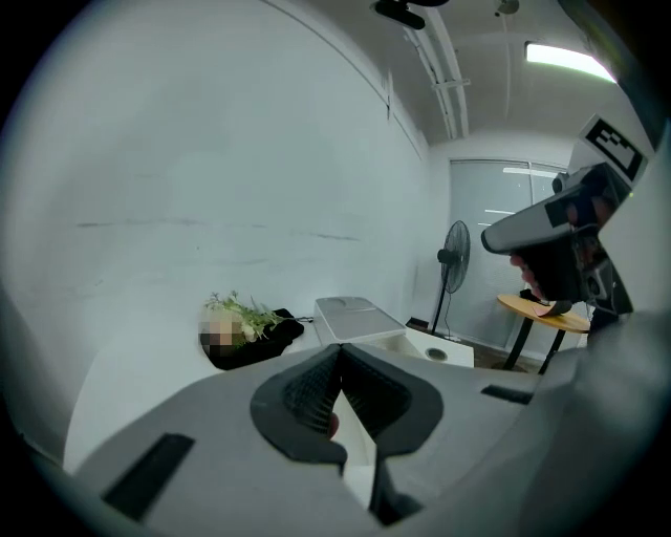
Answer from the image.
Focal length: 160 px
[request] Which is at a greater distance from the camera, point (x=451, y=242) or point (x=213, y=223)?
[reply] point (x=451, y=242)
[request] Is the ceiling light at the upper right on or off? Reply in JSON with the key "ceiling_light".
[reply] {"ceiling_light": "on"}
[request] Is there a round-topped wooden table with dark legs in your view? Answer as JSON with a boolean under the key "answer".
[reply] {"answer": true}
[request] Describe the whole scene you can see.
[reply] Your dark gripper jaws are in the foreground of a wide fisheye view of a room with plain white walls, with a pale surface holding some greenery and a dark cloth to the left. In the background a black standing fan is near glass panels, and a round wooden table with dark legs is to the right. A hand is holding another grey and black device with a black-and-white marker on the right side.
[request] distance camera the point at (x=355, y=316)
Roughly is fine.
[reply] 448 mm
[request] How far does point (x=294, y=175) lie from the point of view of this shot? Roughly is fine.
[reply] 498 mm
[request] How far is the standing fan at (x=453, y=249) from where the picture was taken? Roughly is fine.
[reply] 1531 mm
